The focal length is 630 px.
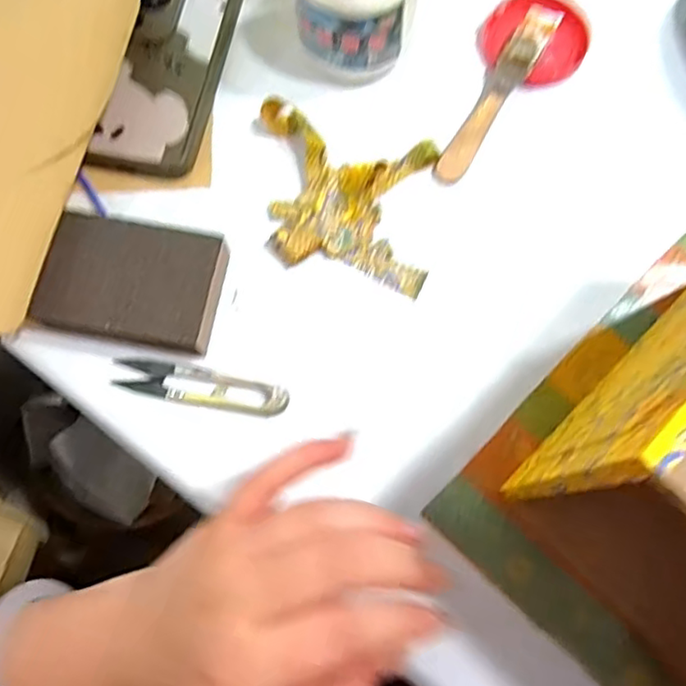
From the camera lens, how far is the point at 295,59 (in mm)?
432

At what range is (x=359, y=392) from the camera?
37.0 cm

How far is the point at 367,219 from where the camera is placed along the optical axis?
0.39 metres

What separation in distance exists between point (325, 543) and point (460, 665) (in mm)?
141

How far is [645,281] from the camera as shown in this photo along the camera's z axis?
0.38 metres

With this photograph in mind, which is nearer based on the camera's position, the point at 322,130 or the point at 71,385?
the point at 71,385

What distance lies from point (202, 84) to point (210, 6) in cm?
6.0

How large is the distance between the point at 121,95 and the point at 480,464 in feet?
1.06

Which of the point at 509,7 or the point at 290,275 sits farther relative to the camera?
the point at 509,7

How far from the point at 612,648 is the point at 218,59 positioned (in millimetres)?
427

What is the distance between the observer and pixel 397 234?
15.45 inches

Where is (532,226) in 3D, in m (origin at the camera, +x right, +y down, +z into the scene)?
(0.122, -0.075, 0.400)

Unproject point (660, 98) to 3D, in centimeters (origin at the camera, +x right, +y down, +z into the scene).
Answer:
(22.0, -16.9, 42.7)

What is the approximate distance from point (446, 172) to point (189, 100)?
176 mm

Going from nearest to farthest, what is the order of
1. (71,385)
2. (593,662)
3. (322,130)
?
(593,662)
(71,385)
(322,130)

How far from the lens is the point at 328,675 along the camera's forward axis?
0.770 feet

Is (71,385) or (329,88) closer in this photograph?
(71,385)

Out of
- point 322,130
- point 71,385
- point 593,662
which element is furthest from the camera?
point 322,130

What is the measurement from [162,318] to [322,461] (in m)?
0.14

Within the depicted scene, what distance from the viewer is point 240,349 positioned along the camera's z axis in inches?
14.80

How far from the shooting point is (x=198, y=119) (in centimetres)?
41.5

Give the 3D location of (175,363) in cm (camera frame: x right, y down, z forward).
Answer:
(-9.8, 1.2, 37.2)

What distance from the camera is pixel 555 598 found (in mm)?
330
